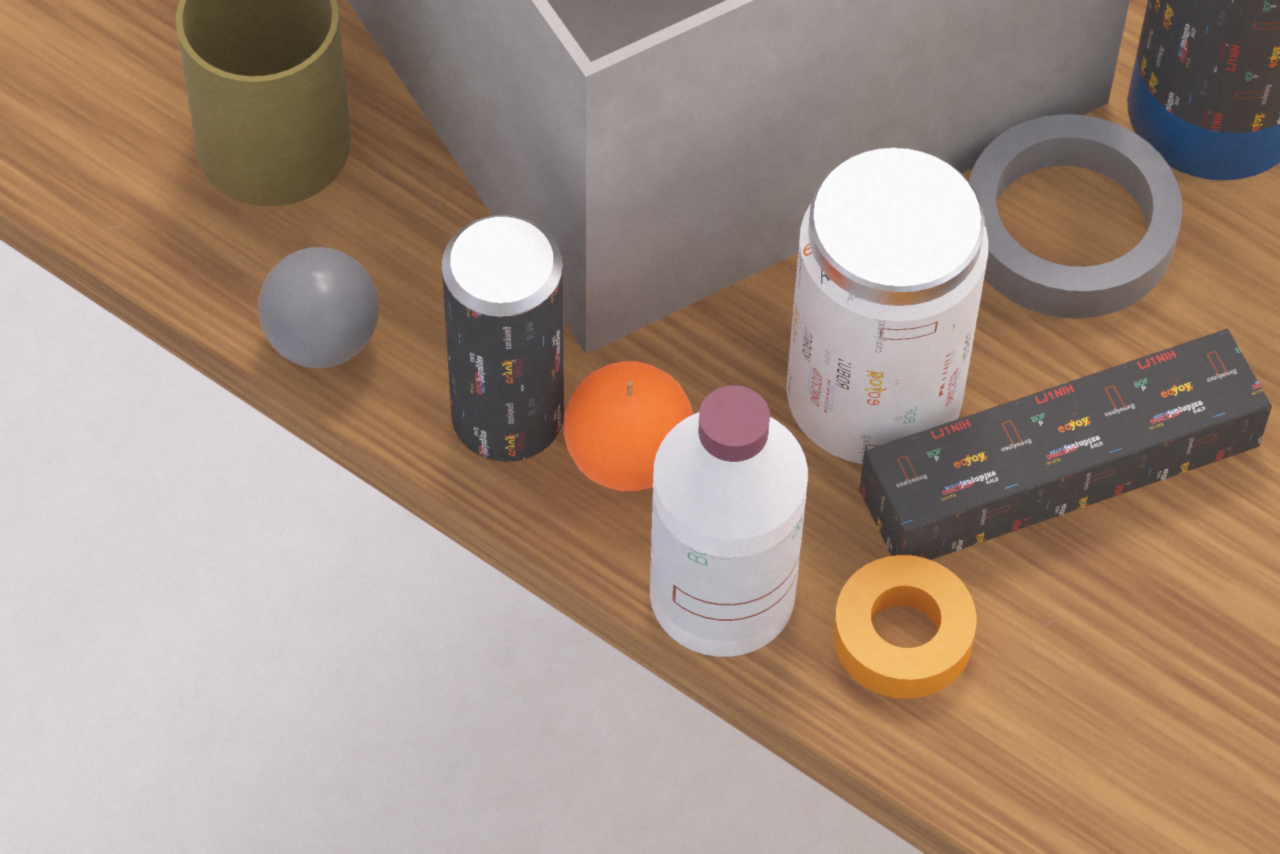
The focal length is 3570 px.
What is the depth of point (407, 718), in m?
2.600
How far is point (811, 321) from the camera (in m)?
1.594
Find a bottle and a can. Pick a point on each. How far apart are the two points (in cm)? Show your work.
Bottle: pixel (727, 525), depth ≈ 152.2 cm
Can: pixel (504, 337), depth ≈ 157.2 cm
Offset in the image plane ≈ 12.7 cm
Depth offset = 157.2 − 152.2 = 5.0 cm
Straight-line distance = √(offset in the image plane² + depth offset²) = √(12.7² + 5.0²) = 13.6 cm
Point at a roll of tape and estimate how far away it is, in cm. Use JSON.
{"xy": [1099, 156], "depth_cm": 174.8}
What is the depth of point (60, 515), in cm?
268.4
